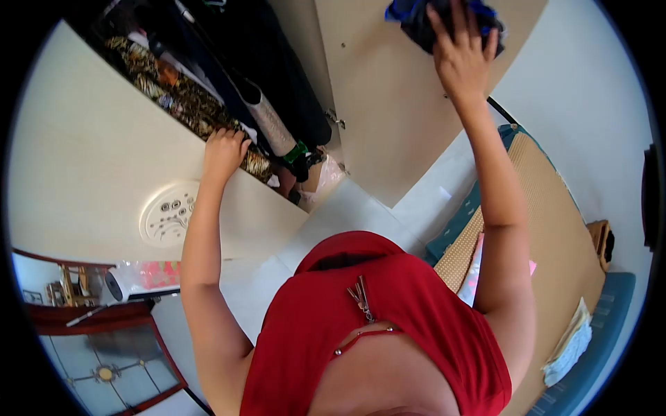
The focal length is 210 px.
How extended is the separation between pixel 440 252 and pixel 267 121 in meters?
1.151

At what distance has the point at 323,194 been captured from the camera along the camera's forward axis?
4.857ft

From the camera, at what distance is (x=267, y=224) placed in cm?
94.1

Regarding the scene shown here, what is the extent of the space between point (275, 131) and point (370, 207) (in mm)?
1053

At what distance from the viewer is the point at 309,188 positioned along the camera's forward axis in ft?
4.187

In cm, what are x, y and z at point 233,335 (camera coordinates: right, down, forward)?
(-14.4, 19.9, 23.3)

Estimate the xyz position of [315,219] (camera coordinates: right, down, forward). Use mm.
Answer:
(-135, 169, 1558)

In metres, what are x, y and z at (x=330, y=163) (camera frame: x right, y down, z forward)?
(-0.024, -0.219, 1.406)

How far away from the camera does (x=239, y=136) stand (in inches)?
16.02

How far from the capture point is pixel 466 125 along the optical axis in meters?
0.274

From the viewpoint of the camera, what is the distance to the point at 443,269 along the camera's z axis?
3.025 ft

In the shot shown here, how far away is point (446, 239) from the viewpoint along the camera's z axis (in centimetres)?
115.6

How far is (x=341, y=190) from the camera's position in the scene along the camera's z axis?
150.0cm

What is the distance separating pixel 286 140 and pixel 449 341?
0.621 metres

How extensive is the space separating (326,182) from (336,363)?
129.0 cm

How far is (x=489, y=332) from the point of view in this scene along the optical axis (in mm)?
153

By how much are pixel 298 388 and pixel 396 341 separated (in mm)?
114
